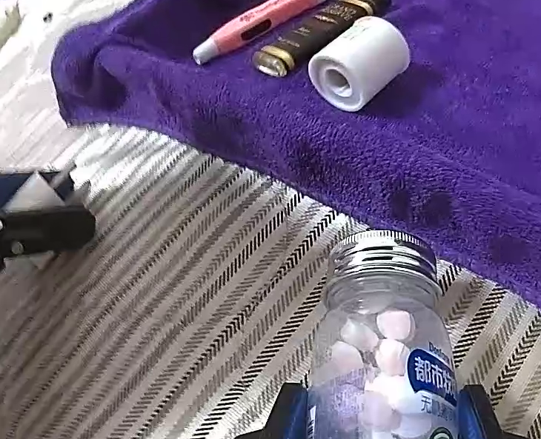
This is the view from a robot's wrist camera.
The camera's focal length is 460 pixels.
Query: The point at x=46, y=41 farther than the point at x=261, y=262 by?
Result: 0.209 metres.
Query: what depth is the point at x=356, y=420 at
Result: 0.084 metres.
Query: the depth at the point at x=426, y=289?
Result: 0.105 metres.
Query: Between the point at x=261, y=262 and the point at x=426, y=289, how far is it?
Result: 0.066 metres.
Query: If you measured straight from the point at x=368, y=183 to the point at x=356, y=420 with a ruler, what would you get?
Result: 0.071 metres.
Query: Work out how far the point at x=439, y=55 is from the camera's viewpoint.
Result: 0.191 metres.
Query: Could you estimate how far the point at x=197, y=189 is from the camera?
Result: 0.187 metres.
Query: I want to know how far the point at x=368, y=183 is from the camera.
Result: 0.132 metres.
